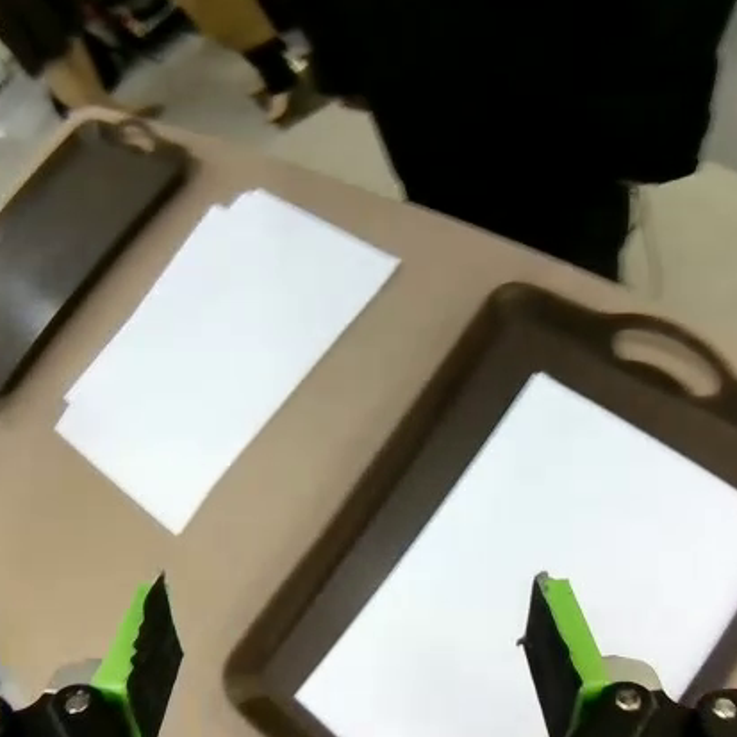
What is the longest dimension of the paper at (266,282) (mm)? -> 321mm
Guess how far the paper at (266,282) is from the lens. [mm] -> 605mm
